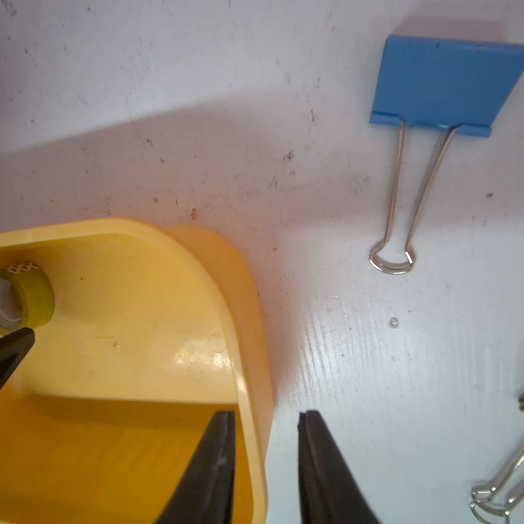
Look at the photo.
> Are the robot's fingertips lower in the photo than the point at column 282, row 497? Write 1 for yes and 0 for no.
0
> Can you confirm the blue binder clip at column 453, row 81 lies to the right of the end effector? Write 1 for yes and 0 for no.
1
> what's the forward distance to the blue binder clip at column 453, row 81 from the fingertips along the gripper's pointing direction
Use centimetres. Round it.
approx. 7 centimetres
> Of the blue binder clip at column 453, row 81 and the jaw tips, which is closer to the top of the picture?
the blue binder clip at column 453, row 81
